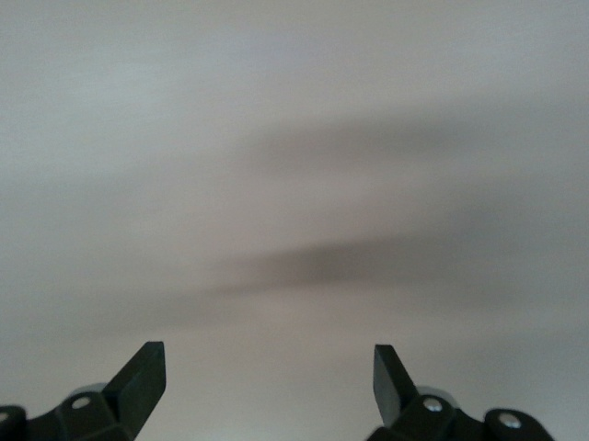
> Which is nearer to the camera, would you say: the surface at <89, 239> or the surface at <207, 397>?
the surface at <89, 239>
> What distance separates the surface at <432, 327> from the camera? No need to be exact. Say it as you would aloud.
eleven inches
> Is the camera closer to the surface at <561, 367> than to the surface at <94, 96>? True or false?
false
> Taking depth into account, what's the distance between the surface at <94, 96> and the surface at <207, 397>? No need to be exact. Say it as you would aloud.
nine inches
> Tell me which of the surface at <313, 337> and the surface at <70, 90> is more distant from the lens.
the surface at <313, 337>
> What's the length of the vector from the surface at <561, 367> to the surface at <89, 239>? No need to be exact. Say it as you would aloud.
fifteen inches
